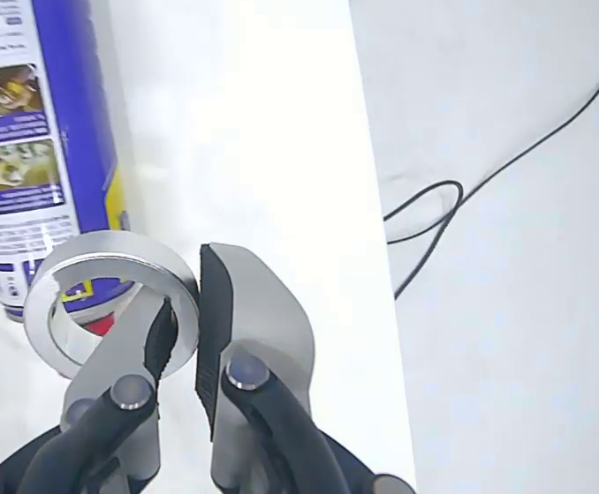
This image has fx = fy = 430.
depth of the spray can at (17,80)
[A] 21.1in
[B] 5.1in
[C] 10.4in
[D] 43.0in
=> [B]
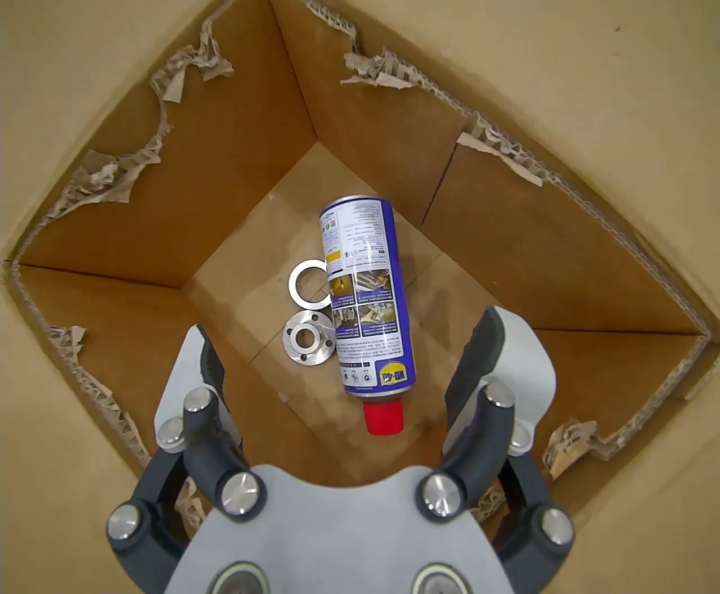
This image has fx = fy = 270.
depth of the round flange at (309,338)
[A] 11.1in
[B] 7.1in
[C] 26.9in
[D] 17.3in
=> [A]
